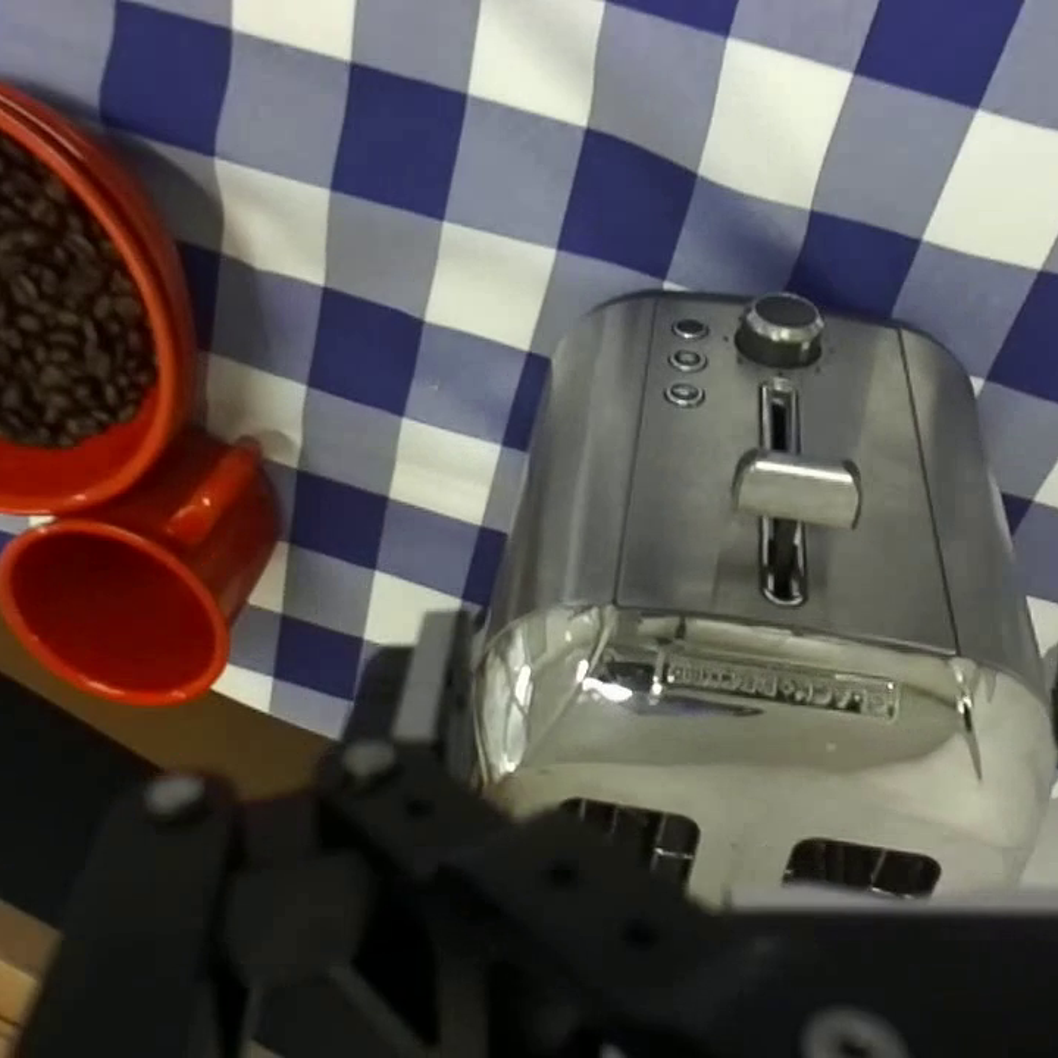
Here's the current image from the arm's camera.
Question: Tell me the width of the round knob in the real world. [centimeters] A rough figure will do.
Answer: 2cm or so.

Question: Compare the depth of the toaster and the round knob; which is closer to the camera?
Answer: The toaster is closest.

